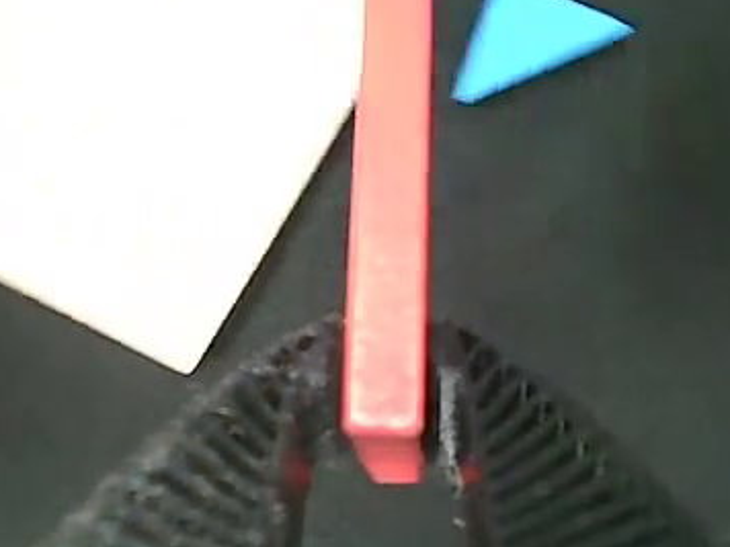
[INFO] measured depth of pixel (347, 193): 0.25 metres.
[INFO] distance from camera to the small blue triangle @ (530, 35): 0.23 metres.
[INFO] shallower of pixel (302, 177) and pixel (622, 537): Pixel (622, 537).
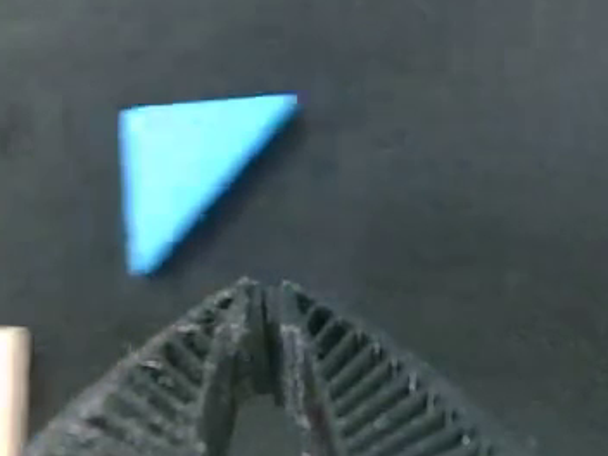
[INFO] measured depth of the light blue triangle @ (197, 166): 0.16 metres.
[INFO] distance from camera to pixel (216, 202): 0.17 metres.
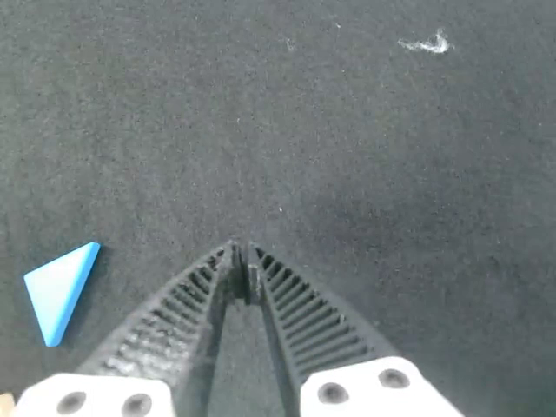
[INFO] measured depth of the light blue triangle @ (62, 292): 0.17 metres.
[INFO] distance from camera to pixel (348, 153): 0.19 metres.
